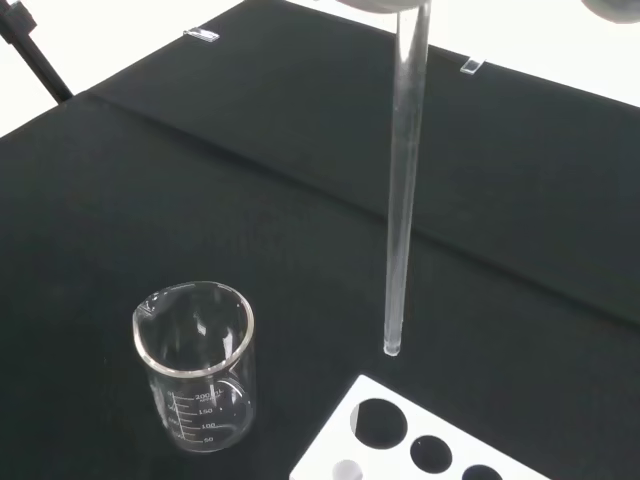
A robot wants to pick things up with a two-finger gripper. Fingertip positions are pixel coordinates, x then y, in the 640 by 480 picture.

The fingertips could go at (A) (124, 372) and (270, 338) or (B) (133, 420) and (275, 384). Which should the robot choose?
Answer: A

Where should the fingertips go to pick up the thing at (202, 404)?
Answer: [[123, 371], [271, 338]]

